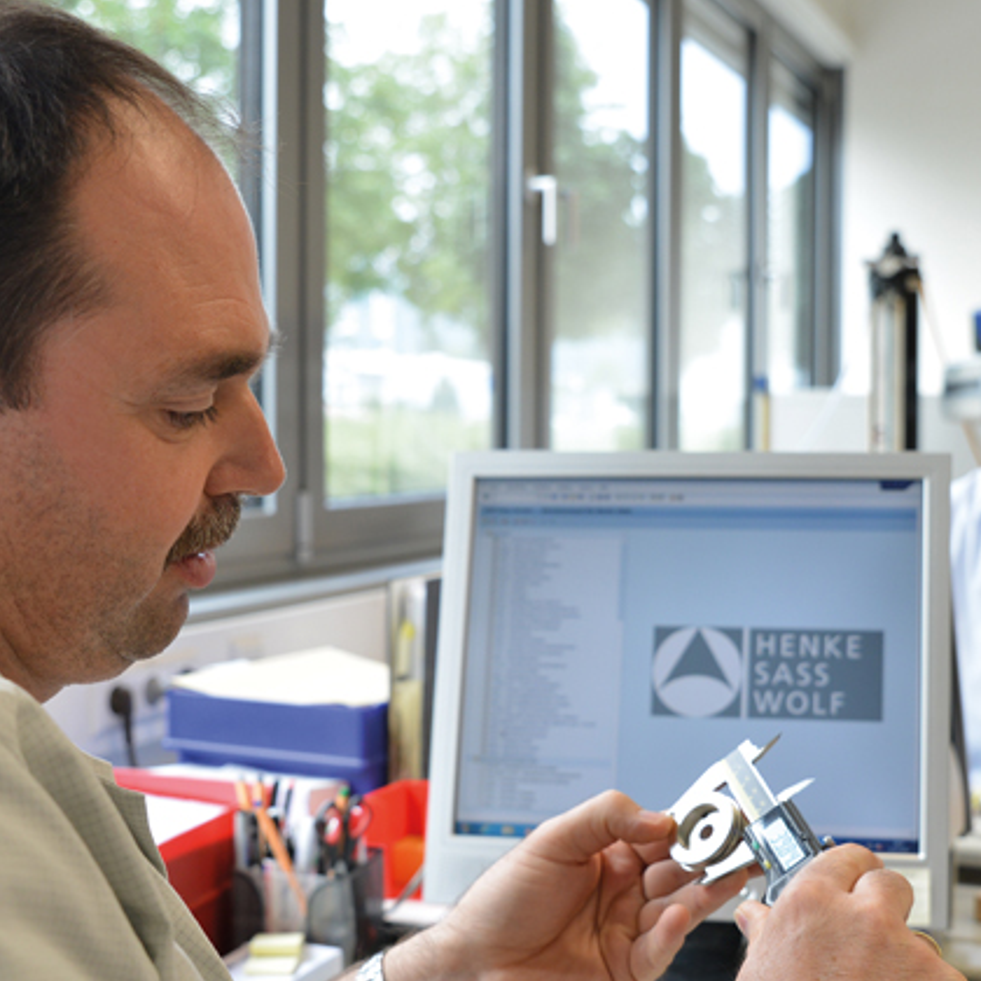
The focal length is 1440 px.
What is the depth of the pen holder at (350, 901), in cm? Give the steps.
Endpoints: (377, 851), (347, 965)
Physical span ≈ 10.6 cm
Apparent span = sqrt((377 - 347)^2 + (965 - 851)^2) = 118 px
Distance = focal length * physical span / apparent span = 1440 * 10.6 / 118 = 129.4 cm
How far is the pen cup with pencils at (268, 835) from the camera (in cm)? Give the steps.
Endpoints: (251, 787), (302, 916)
Physical span ≈ 12.5 cm
Apparent span = sqrt((302 - 251)^2 + (916 - 787)^2) = 139 px
Distance = focal length * physical span / apparent span = 1440 * 12.5 / 139 = 129.5 cm
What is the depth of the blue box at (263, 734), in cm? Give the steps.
Endpoints: (168, 734), (387, 749)
Physical span ≈ 24.9 cm
Apparent span = sqrt((387 - 168)^2 + (749 - 734)^2) = 220 px
Distance = focal length * physical span / apparent span = 1440 * 24.9 / 220 = 163.0 cm
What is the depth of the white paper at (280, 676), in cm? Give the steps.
Endpoints: (171, 680), (389, 685)
Physical span ≈ 26.2 cm
Apparent span = sqrt((389 - 171)^2 + (685 - 680)^2) = 218 px
Distance = focal length * physical span / apparent span = 1440 * 26.2 / 218 = 173.1 cm
